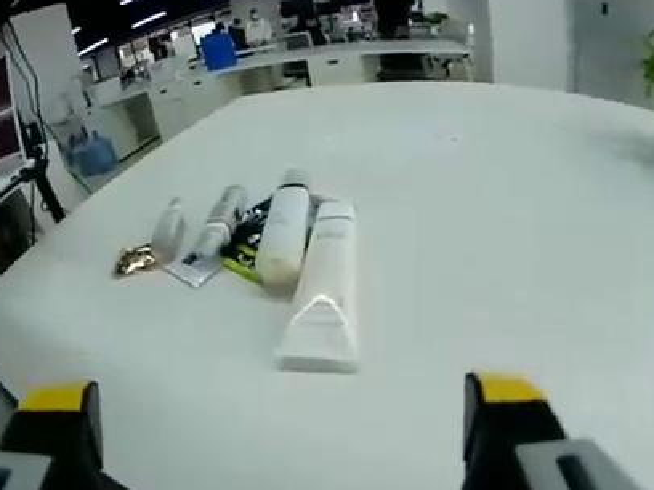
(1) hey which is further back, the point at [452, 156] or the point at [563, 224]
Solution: point at [452, 156]
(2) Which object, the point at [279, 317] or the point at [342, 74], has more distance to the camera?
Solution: point at [342, 74]
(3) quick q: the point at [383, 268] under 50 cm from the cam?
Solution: Yes
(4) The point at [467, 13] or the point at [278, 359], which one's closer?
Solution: point at [278, 359]
